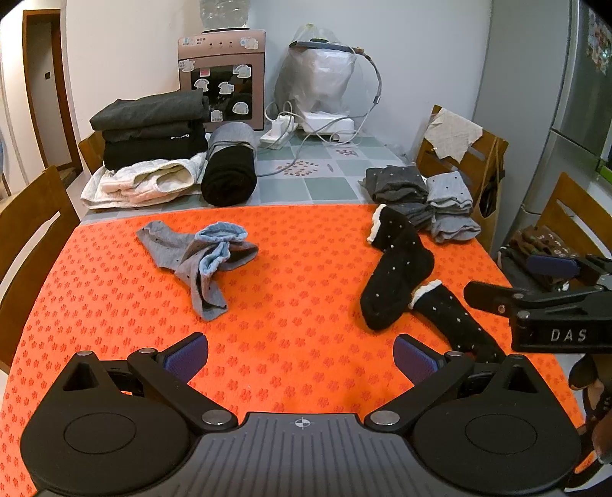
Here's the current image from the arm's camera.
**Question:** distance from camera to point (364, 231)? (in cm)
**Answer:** Its depth is about 48 centimetres.

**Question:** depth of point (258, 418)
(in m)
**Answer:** Close to 0.06 metres.

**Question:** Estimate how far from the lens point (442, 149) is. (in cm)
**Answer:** Looks like 106 centimetres.

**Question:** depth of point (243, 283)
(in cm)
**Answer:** About 38 centimetres from the camera.

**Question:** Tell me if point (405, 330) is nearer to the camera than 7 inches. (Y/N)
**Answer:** N

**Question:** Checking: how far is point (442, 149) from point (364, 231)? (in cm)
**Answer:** Estimated: 89 centimetres.

